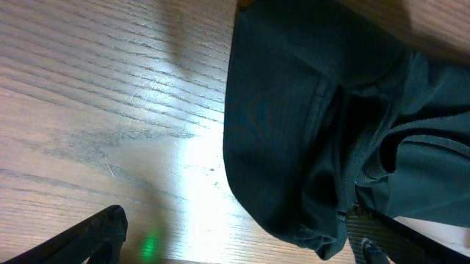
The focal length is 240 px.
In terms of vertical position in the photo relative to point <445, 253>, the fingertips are further up.
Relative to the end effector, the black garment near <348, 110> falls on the right.
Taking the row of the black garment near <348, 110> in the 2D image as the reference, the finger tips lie below it.
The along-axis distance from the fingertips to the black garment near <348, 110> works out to 79 millimeters.
